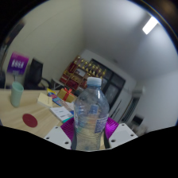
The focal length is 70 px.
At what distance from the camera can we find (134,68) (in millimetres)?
2723

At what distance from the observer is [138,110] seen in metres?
2.410

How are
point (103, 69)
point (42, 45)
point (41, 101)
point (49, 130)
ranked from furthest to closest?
1. point (103, 69)
2. point (42, 45)
3. point (41, 101)
4. point (49, 130)

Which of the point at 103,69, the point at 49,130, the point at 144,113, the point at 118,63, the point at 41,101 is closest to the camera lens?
the point at 49,130

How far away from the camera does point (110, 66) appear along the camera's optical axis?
12.007 feet

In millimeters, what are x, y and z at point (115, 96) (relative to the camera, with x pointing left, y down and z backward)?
(-1493, 452, -3755)

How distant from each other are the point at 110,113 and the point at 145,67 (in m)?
3.044

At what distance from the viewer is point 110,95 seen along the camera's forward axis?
3751 millimetres

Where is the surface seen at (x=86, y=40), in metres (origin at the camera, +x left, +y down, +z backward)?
(0.118, -2.316, -2.790)

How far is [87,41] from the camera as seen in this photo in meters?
2.822

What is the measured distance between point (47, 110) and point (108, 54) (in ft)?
11.198

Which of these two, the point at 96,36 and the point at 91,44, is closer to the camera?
the point at 96,36

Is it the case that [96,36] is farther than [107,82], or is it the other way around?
[107,82]

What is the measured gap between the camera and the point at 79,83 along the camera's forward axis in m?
3.324

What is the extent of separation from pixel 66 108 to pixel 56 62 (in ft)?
7.105

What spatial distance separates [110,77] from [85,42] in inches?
92.91

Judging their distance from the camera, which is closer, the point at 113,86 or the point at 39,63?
the point at 39,63

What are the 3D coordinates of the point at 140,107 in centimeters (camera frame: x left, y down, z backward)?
(-227.2, 85.2, -238.7)

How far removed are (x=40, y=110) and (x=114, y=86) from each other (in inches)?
150.79

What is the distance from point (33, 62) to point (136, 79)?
473.9cm

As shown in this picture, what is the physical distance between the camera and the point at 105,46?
2580mm

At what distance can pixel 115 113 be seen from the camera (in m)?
3.680

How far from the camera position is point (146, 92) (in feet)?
7.750
